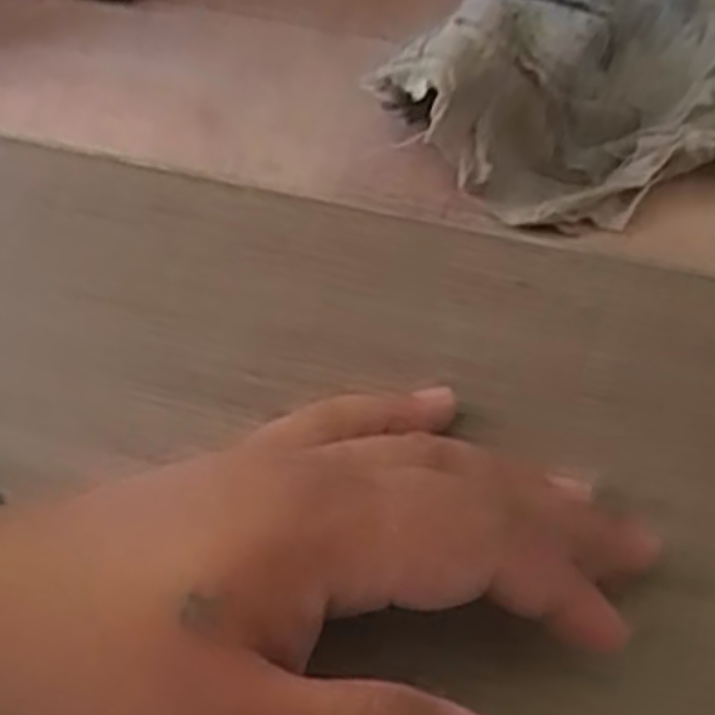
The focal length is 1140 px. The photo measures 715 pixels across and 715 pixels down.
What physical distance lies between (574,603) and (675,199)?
0.691 ft

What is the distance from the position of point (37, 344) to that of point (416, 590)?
6.19 inches

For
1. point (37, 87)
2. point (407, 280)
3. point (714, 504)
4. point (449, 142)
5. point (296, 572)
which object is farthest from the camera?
point (37, 87)

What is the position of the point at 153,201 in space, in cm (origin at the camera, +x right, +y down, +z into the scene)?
(-6.7, -5.1, 37.8)

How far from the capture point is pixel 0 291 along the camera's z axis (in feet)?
1.17

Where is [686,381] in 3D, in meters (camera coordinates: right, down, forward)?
(0.099, 0.007, 0.344)

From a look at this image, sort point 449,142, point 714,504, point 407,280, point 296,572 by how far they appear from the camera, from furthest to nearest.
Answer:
point 449,142, point 407,280, point 714,504, point 296,572

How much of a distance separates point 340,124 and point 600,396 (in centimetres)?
16.2

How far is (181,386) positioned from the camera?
33.9cm

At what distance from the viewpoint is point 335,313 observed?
14.03 inches

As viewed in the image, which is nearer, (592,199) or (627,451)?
(627,451)

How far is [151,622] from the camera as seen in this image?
0.23 m

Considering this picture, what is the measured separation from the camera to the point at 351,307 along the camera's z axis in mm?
358

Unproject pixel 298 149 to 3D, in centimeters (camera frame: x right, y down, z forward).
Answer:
(-2.2, -7.9, 43.8)

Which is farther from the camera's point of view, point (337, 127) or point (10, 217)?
point (337, 127)

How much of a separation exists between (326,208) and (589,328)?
0.10m

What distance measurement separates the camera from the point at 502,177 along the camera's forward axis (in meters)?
0.41

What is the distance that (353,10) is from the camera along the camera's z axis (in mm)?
521

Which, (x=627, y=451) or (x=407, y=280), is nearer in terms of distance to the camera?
(x=627, y=451)

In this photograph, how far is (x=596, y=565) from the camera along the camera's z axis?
0.28m

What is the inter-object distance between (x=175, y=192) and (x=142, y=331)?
0.06 m

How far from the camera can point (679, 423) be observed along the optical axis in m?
0.33

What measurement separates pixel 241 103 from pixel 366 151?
0.192 feet
